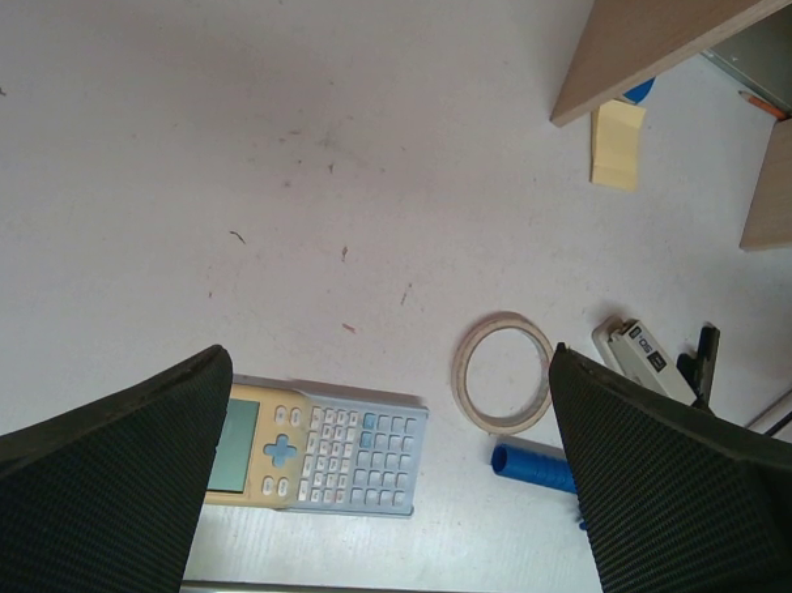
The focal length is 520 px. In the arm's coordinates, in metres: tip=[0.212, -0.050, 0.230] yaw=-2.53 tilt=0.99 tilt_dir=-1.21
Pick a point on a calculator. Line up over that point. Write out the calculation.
Calculator: at (297, 452)
Going straight down, the gripper lands at: (279, 342)
Error right in the picture ~ 0.011 m
Error up in the picture ~ -0.073 m
Picture right, in the arm's axes = (cos(yaw), sin(yaw)) = (cos(-2.53), sin(-2.53)) = (-0.819, -0.574)
Picture up, in the arm's axes = (-sin(yaw), cos(yaw)) = (0.574, -0.819)
Move = error right * picture right + error up * picture up = 0.011 * (-0.819, -0.574) + (-0.073) * (0.574, -0.819) = (-0.051, 0.053) m
Target = tip + move = (0.212, -0.050) + (-0.051, 0.053) = (0.161, 0.003) m
Distance to move = sqrt((-0.051)**2 + 0.053**2) = 0.074 m
Already lined up (within 0.02 m)? 0.074 >= 0.02, so no
